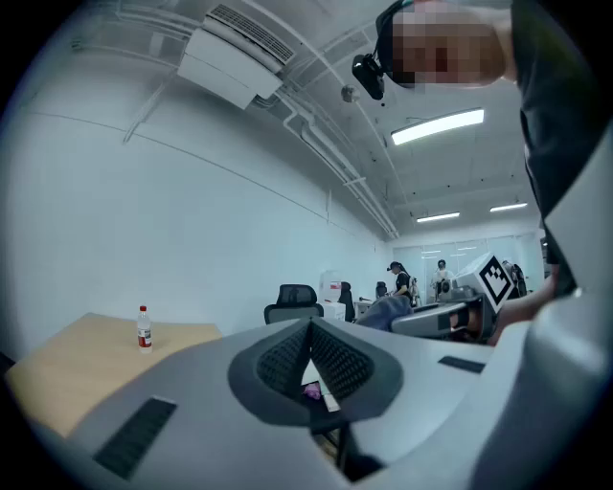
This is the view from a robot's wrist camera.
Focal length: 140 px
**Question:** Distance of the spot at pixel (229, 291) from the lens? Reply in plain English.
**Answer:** Its depth is about 1.17 metres.

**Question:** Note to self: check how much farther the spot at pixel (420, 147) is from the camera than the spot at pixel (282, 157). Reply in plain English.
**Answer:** 0.36 metres farther.

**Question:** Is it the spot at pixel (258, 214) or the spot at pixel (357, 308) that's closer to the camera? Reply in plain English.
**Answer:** It's the spot at pixel (258, 214).

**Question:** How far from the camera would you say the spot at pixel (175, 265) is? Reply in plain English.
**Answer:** Its depth is about 0.88 metres.

